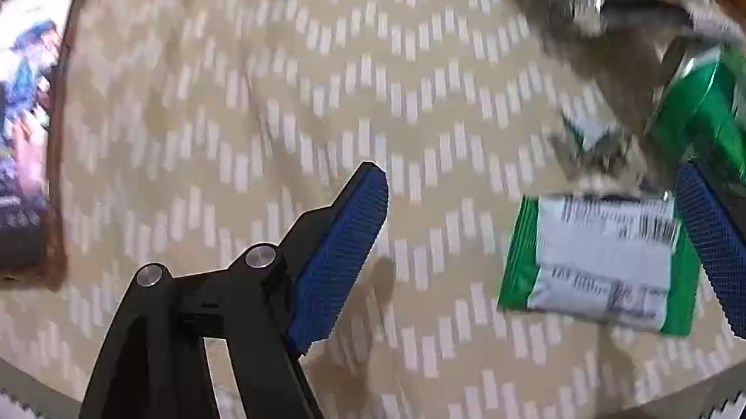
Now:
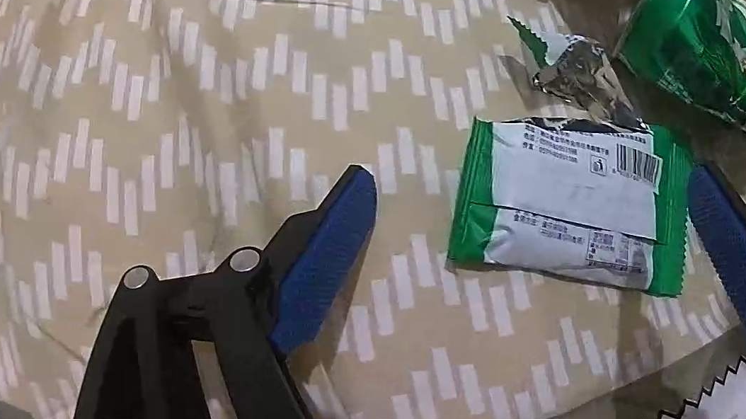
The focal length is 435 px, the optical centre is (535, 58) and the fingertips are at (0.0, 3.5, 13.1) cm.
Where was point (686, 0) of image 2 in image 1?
[706, 88]
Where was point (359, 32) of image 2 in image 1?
[429, 117]
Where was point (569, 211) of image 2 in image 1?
[597, 268]
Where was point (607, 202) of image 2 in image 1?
[629, 261]
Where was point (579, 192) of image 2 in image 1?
[606, 253]
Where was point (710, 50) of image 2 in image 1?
[726, 131]
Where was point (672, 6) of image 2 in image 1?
[695, 94]
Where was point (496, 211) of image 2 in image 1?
[538, 268]
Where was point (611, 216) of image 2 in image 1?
[632, 271]
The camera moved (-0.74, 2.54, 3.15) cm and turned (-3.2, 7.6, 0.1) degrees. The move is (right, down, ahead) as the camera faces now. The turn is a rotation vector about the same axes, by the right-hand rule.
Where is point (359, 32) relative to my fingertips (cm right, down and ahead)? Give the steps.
Same point in image 1: (429, 117)
Lens distortion: small
Corrected for the turn = (429, 117) rotated by (3.2, -7.6, -0.1) degrees = (366, 95)
Disparity in y = 95 - 32 = 63 px
Pixels from centre = 95 - 58 = 37 px
Depth = (focal length * move down - pixels from centre * move ahead) / disparity = (435 * 2.54 - 37 * 3.15) / 63 = (1104.9 - 116.55) / 63 = 988.35 / 63 = 15.7 cm
Right of the camera: about -6.7 cm
Down from the camera: about -1.0 cm
From the fingertips = (right, down, depth) - fingertips = (-6.7, -1.0, 15.7) - (0.0, 3.5, 13.1) = (-6.7, -4.5, 2.6) cm
Between the fingers? no
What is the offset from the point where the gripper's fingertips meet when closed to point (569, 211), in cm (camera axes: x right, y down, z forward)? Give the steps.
Same point in image 1: (597, 268)
Lens distortion: too large to triangulate
Estimated depth: about 13.0 cm
Right of the camera: about 1.1 cm
Down from the camera: about 4.8 cm
From the fingertips = (right, down, depth) - fingertips = (1.1, 4.8, 13.0) - (0.0, 3.5, 13.1) = (1.1, 1.3, -0.1) cm
Between the fingers? maybe
